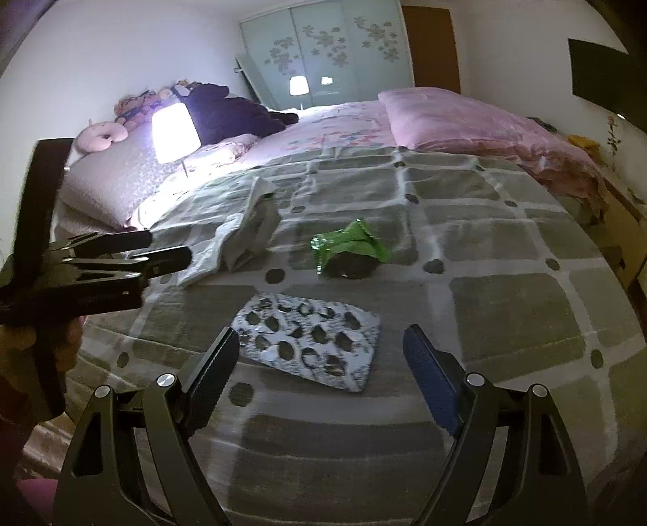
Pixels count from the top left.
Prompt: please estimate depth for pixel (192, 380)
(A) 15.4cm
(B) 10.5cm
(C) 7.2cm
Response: (C)

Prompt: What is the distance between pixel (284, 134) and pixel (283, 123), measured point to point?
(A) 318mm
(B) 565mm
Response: (A)

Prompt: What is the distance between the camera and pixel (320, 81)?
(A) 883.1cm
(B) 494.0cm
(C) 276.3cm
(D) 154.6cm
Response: (C)

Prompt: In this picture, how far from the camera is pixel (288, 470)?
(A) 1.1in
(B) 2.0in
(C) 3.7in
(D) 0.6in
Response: (C)

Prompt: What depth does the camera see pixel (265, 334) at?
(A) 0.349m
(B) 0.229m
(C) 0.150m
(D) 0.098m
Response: (C)

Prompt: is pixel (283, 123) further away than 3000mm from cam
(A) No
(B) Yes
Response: (A)

